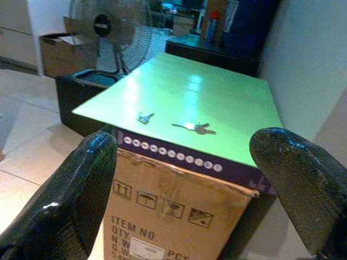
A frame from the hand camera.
Prompt: How much distance separates the camera from the small key at <144, 118>?
[A] 88 cm
[B] 45 cm
Response: B

Prompt: How much distance separates the camera from the surface at <85, 83>?
[A] 41 cm
[B] 25 cm
[C] 108 cm
[D] 66 cm
Response: C

Prompt: How much distance separates the camera from the surface at <184, 153>?
[A] 21 cm
[B] 41 cm
Response: B

Prompt: How much distance separates the camera from the surface at <220, 141>?
[A] 14 cm
[B] 43 cm
[C] 75 cm
[D] 25 cm
Response: B

